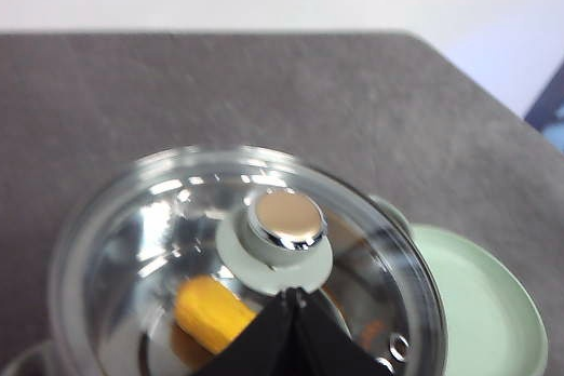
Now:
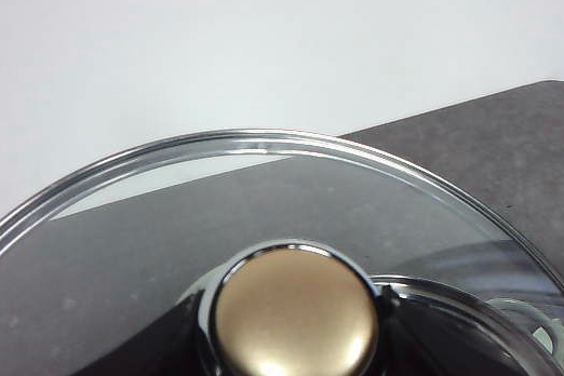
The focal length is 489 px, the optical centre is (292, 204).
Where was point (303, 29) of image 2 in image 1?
out of view
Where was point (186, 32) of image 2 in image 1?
out of view
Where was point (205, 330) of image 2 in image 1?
on the gripper
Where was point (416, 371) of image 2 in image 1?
on the gripper
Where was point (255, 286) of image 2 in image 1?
moved
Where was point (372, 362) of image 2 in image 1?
on the gripper
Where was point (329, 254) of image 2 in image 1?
moved
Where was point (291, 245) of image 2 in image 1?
moved
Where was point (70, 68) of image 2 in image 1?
out of view
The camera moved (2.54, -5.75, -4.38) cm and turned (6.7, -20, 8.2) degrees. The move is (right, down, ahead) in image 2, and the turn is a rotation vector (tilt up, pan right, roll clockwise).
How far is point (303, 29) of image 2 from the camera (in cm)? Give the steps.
Match in image 1: out of view, so can't triangulate
Depth ≈ 75.0 cm
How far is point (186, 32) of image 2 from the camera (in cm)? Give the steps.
Match in image 1: out of view, so can't triangulate
Depth ≈ 69.0 cm
